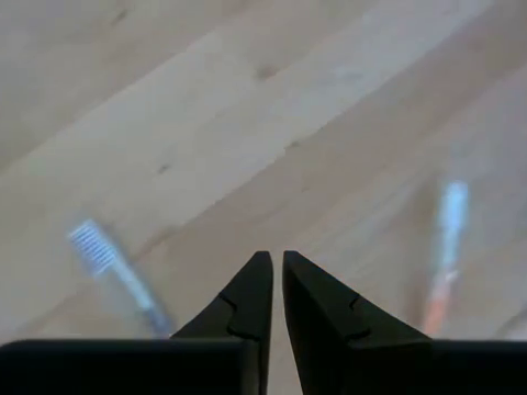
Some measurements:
the white-headed toothbrush at column 99, row 247 depth along approach from the gripper tips - 0.100 meters
the white-headed toothbrush at column 99, row 247 horizontal offset from tool tip - left: 0.099 meters
